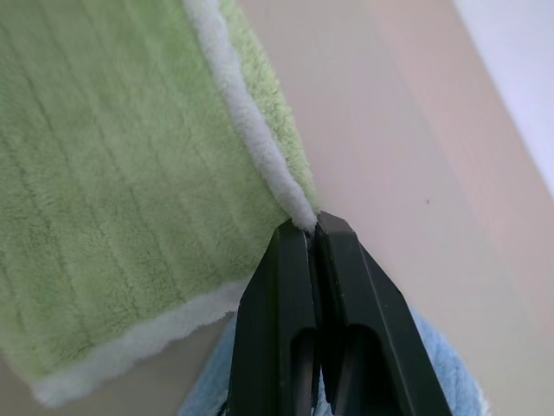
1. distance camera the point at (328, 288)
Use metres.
0.066 m.
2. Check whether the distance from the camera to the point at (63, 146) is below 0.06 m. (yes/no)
No.
